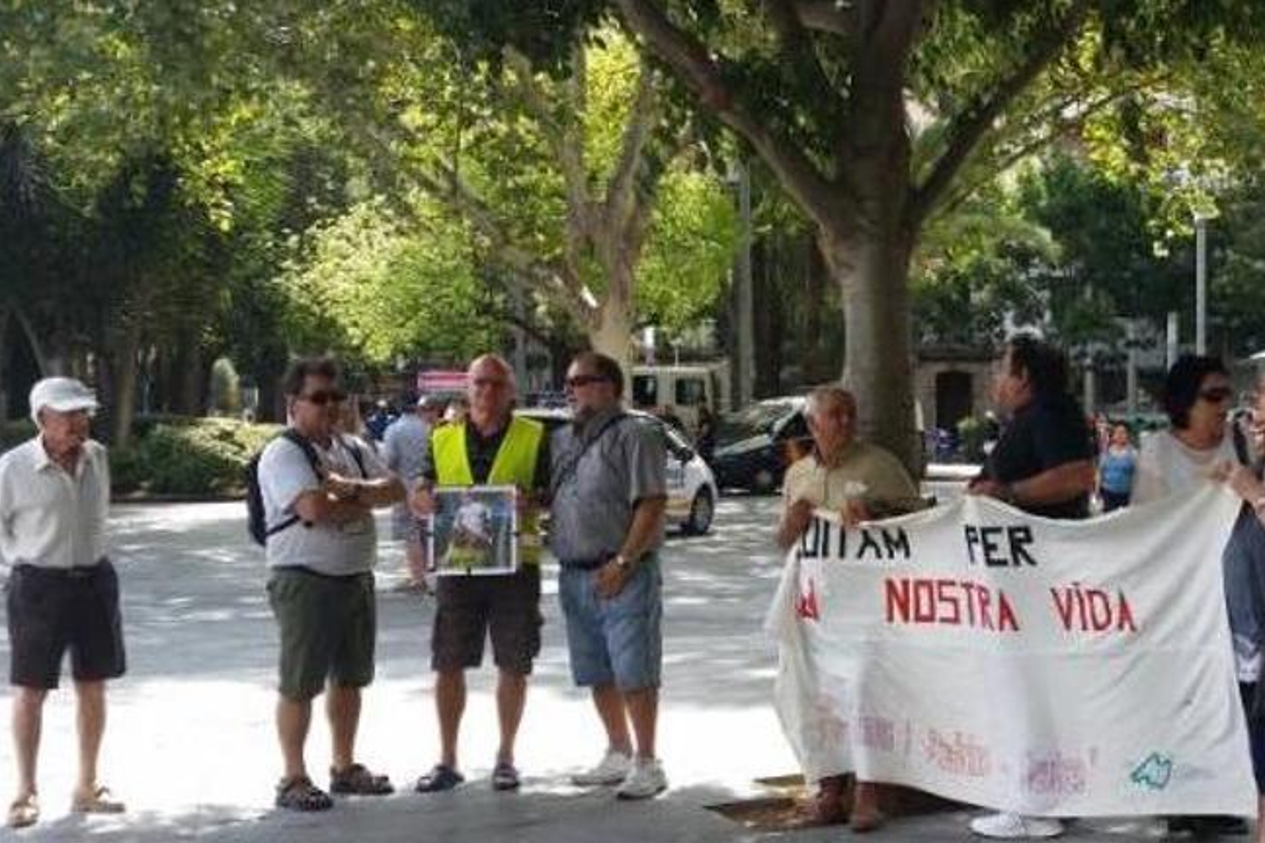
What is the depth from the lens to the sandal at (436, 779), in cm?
848.4
